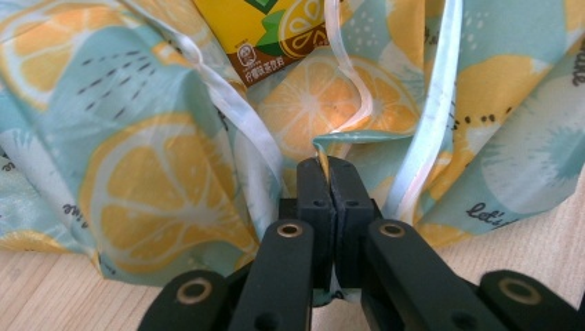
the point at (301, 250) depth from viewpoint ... 2.6 inches.
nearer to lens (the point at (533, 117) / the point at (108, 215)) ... The point at (108, 215).
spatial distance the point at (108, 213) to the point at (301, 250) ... 2.4 inches.
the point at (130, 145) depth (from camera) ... 3.2 inches.
